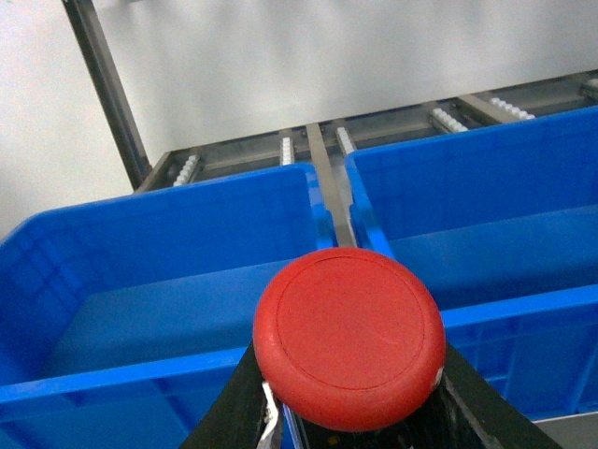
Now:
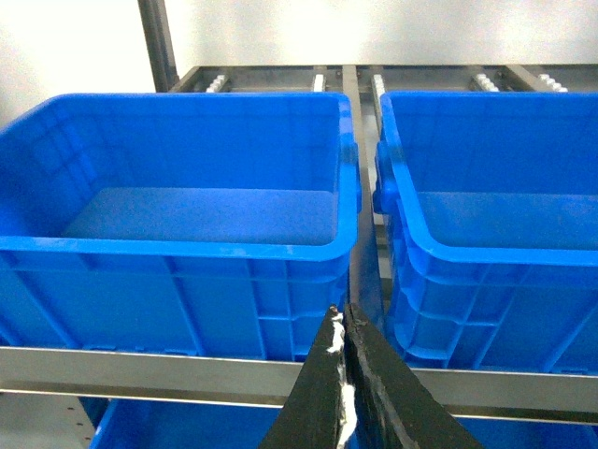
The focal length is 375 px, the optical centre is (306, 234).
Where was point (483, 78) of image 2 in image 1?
[439, 112]
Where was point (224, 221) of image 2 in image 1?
[215, 307]
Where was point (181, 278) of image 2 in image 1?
[175, 396]
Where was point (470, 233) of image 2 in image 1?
[461, 271]
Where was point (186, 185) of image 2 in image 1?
[172, 277]
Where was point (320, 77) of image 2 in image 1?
[286, 140]
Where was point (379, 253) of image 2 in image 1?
hidden
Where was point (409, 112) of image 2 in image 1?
[374, 168]
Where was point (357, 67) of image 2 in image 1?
[320, 125]
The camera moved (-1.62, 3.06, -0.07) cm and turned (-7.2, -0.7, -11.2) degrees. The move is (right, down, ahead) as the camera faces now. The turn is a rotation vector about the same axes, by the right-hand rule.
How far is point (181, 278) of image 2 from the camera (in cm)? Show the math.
Match in image 1: (175, 396)
Lens distortion: small
Without the rotation = (175, 396) rotated by (7.2, 0.7, 11.2) degrees = (162, 316)
Parallax in y = 316 − 278 = 38 px
Pixels from centre = 316 − 234 = 82 px
Depth = (focal length × move down − pixels from centre × move ahead) / parallax = (375 × 3.06 − 82 × (-0.07)) / 38 = (1147.5 − (-5.74)) / 38 = 1153.24 / 38 = 30.3 cm
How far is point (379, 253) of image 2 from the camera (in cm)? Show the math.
Match in image 1: hidden, so can't triangulate
Estimated depth ≈ 49.6 cm
